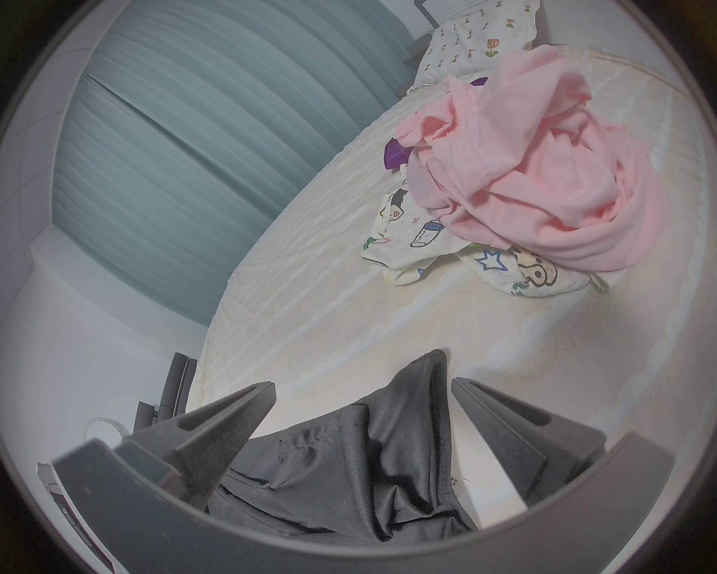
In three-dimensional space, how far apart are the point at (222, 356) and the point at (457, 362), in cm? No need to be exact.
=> ~66 cm
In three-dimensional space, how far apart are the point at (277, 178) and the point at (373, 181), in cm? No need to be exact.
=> ~114 cm
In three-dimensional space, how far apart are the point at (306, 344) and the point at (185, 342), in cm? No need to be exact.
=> ~248 cm
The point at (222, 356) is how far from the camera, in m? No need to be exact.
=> ~0.52 m
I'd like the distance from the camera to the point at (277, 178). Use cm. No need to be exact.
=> ~119 cm
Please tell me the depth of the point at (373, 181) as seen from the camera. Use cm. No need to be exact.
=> ~38 cm
